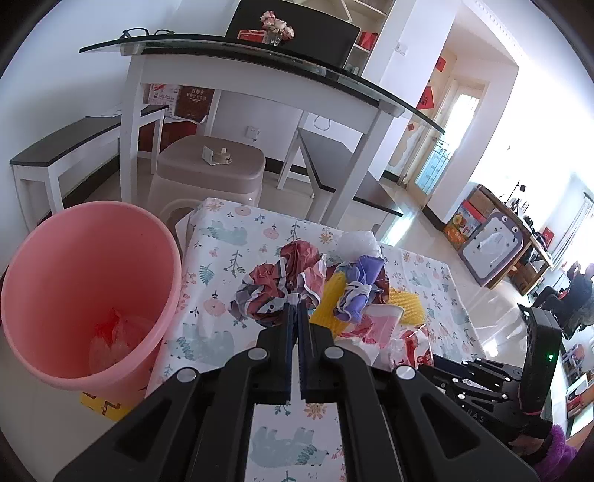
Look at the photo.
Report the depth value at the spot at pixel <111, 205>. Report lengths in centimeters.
21.0 centimeters
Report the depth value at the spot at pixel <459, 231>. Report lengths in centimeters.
201.8 centimeters
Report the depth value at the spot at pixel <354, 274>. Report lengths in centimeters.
25.4 centimeters
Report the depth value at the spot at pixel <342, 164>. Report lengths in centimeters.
90.1 centimeters
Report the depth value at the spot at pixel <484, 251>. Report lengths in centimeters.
168.7 centimeters
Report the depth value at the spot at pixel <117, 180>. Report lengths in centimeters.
104.4 centimeters
